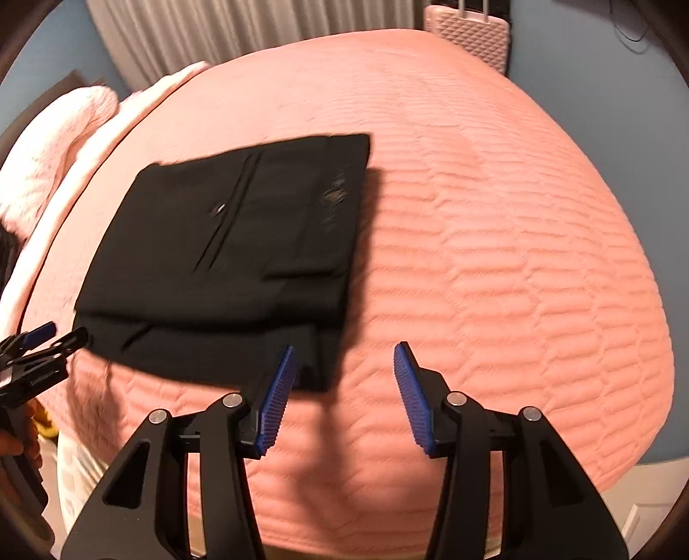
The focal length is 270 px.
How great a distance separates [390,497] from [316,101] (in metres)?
0.509

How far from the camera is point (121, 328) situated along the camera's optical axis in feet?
0.616

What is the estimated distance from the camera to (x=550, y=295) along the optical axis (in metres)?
0.165

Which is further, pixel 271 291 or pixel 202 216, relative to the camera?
pixel 202 216

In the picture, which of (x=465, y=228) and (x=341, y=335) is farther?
(x=465, y=228)

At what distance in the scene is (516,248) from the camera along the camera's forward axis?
0.190m

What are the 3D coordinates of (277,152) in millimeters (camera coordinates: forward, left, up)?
(234, 64, 125)

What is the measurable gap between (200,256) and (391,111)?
1.053 feet

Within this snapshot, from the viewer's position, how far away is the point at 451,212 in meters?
0.216

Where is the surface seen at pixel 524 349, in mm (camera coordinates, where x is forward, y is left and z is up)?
(150, -128, -50)

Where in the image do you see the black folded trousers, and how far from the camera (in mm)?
(224,258), 181 mm

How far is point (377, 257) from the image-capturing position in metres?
0.202

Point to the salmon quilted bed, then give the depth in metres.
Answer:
[495,258], 0.189 metres

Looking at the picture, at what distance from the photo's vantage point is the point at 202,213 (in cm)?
21.5

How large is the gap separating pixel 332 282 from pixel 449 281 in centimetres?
8.8

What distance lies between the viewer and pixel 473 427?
6.2cm

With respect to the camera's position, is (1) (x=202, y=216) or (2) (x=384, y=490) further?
(1) (x=202, y=216)

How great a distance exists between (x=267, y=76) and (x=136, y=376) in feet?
2.305

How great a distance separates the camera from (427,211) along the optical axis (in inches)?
8.66
